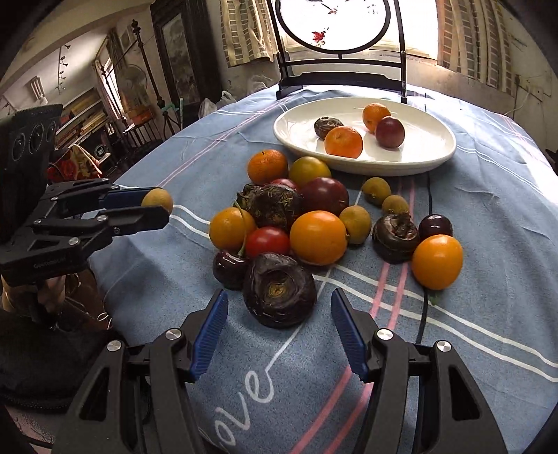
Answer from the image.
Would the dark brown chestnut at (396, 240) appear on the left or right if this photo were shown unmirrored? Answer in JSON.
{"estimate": "right"}
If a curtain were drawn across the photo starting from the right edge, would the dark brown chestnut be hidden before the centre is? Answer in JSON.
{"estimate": "yes"}
